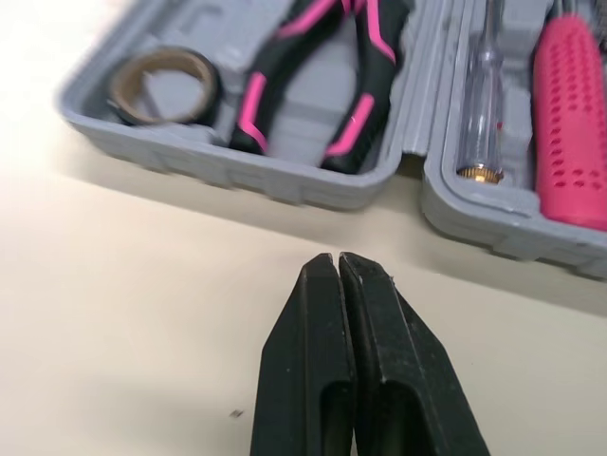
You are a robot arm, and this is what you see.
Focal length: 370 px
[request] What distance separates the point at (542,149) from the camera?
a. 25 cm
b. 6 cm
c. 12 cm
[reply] c.
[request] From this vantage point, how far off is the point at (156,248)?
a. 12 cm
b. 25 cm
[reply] a.
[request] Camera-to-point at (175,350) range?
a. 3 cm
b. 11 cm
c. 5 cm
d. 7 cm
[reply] b.
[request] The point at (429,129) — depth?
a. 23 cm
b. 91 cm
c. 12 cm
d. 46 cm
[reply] c.
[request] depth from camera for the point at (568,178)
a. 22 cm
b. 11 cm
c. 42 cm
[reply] b.
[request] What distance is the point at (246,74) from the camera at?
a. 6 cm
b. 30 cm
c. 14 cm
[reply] c.
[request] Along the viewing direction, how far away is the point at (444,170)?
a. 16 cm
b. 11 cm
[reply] b.
